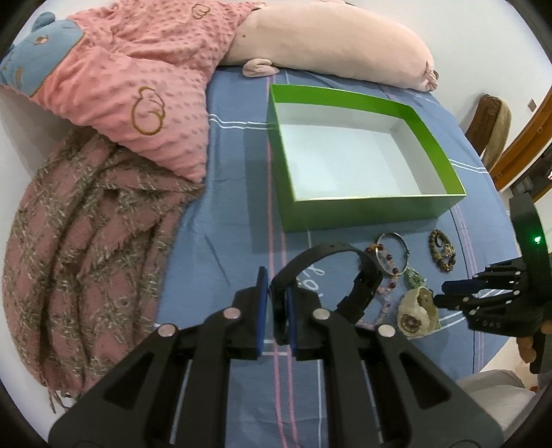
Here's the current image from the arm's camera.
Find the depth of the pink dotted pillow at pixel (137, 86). ~151mm.
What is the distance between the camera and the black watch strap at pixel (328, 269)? ~234mm.
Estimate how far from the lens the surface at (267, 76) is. ~412mm.
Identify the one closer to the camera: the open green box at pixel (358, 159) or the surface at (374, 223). The surface at (374, 223).
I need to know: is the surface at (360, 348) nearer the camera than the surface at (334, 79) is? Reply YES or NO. YES.
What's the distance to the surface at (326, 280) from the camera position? ~229mm.
